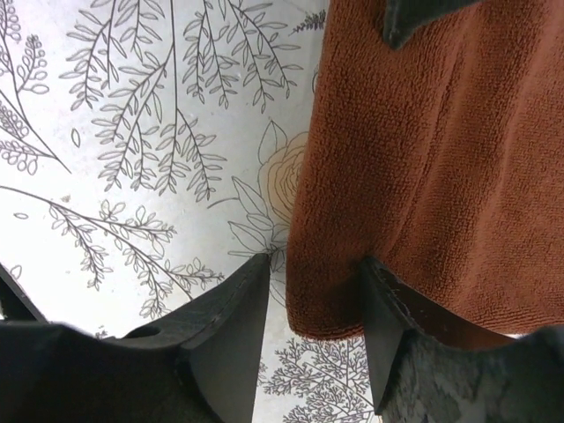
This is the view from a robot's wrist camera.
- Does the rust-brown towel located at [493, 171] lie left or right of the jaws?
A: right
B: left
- A
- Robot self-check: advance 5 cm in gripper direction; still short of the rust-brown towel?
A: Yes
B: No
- B
